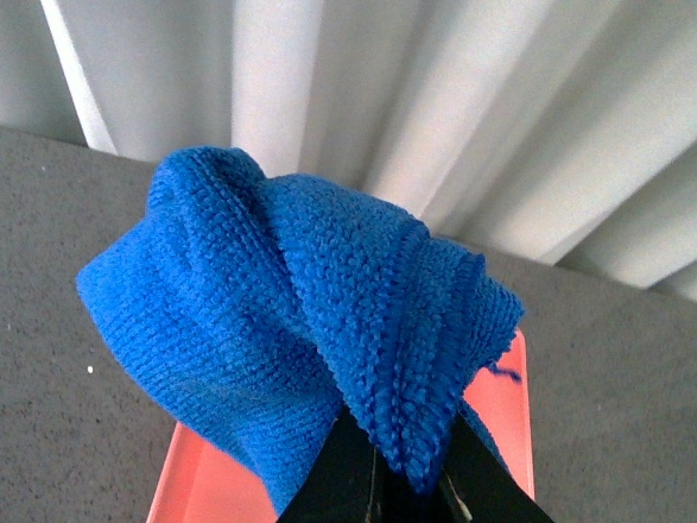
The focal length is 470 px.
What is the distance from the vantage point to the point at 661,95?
0.366 meters

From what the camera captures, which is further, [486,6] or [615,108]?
[615,108]

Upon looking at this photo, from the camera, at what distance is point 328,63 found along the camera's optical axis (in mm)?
393

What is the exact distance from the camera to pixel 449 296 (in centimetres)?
8.8

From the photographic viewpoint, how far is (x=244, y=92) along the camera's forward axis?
0.432m

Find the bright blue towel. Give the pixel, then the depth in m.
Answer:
(293, 315), 0.087 m

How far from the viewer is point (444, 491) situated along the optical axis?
0.065 meters

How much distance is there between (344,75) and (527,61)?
154 mm

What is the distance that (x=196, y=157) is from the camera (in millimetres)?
97

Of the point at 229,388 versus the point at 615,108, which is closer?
the point at 229,388

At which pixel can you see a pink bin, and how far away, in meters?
(215, 504), 0.368 meters

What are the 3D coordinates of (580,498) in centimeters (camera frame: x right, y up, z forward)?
(21.5, -22.1, 43.5)

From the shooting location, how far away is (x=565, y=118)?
1.436ft

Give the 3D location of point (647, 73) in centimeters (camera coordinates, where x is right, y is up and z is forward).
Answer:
(23.0, 14.4, 36.7)

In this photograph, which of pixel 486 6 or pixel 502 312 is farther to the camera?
pixel 486 6

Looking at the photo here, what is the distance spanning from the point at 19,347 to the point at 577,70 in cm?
53.6

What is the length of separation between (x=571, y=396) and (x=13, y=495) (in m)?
0.508

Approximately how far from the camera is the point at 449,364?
0.252 feet

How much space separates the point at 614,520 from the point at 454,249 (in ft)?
1.535
